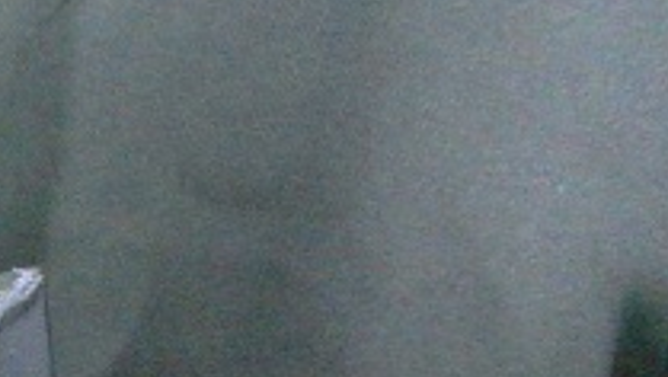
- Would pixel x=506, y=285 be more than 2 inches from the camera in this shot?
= Yes
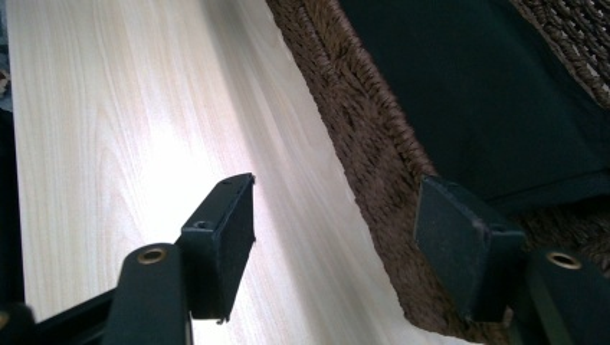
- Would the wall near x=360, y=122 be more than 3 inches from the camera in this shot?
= Yes
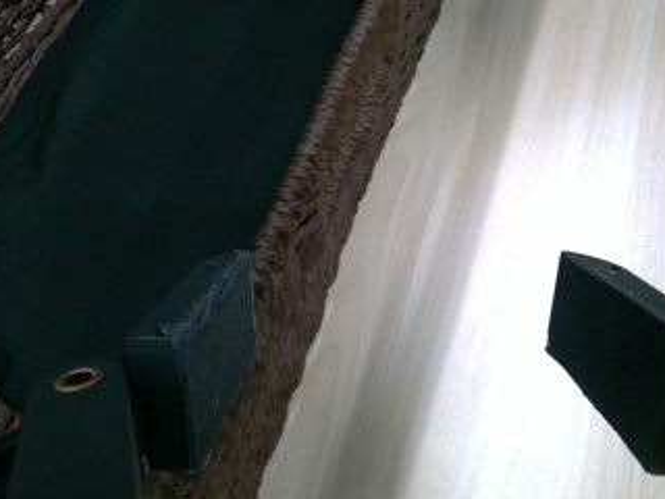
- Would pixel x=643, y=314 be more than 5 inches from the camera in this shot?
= No
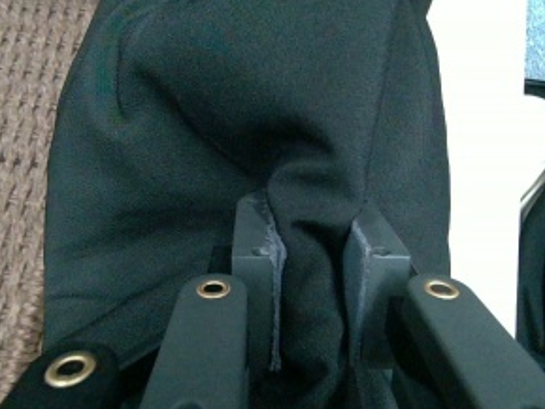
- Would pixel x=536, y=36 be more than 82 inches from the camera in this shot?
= No
